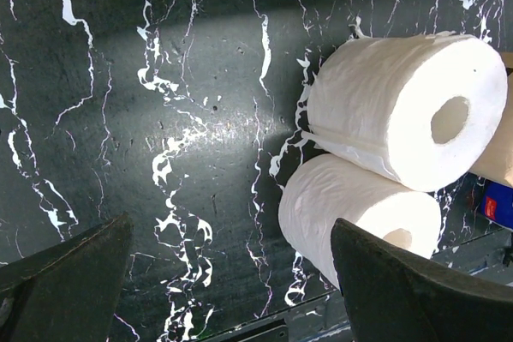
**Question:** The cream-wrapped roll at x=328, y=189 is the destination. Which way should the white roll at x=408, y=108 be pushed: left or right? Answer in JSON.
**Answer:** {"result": "left"}

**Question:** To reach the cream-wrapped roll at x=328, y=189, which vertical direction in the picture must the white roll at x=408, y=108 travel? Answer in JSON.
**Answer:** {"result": "down"}

